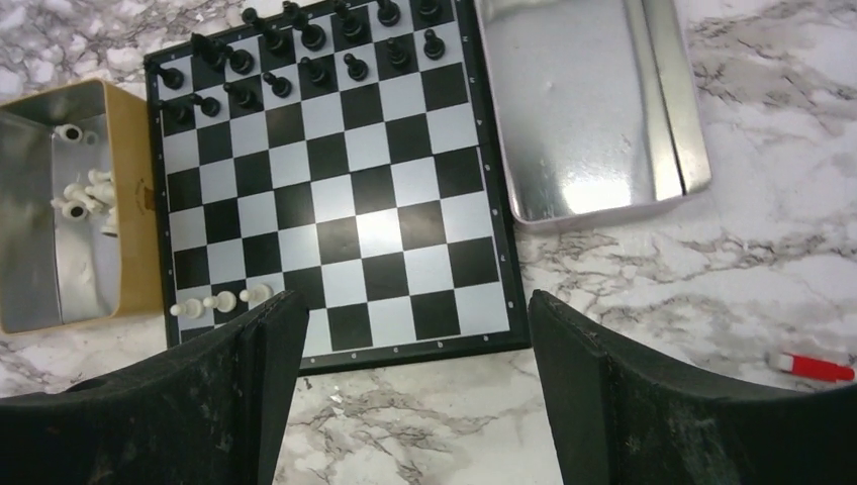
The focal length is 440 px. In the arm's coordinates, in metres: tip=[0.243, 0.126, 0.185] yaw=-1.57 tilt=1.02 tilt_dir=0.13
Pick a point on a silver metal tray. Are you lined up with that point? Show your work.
Silver metal tray: pixel (591, 101)
Spot straight below the gripper: (473, 302)
Error right in the picture ≈ 0.086 m
Error up in the picture ≈ 0.138 m
Picture right, in the arm's axes = (cos(yaw), sin(yaw)) = (cos(-1.57), sin(-1.57)) = (0.001, -1.000)
Picture up, in the arm's axes = (-sin(yaw), cos(yaw)) = (1.000, 0.001)
Move = error right × picture right + error up × picture up = 0.086 × (0.001, -1.000) + 0.138 × (1.000, 0.001) = (0.138, -0.086) m
Goal = tip + move = (0.243, 0.126) + (0.138, -0.086) = (0.381, 0.040) m
Distance to move = √(0.138² + (-0.086)²) = 0.163 m
Lined up (within 0.02 m)? 0.163 ≥ 0.02, so no
